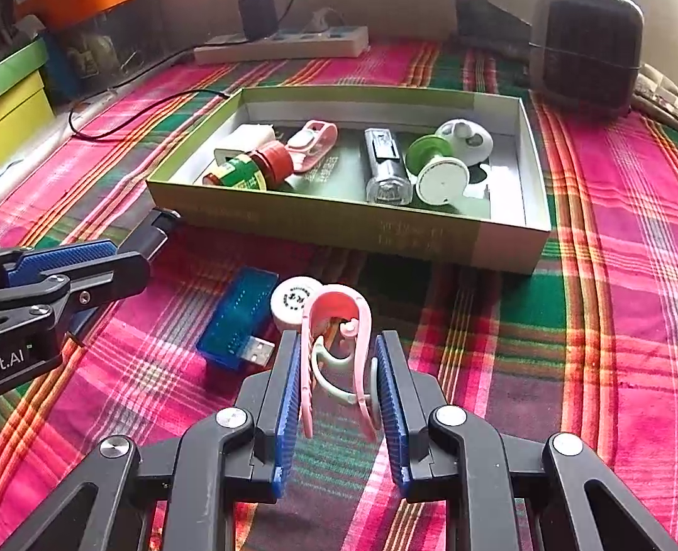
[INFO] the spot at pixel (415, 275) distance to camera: 20.4 cm.
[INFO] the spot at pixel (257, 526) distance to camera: 12.9 cm.
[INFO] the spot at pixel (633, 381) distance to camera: 14.6 cm.
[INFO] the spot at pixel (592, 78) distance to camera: 28.1 cm.
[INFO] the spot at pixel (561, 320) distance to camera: 17.5 cm.
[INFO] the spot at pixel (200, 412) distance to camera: 16.3 cm.
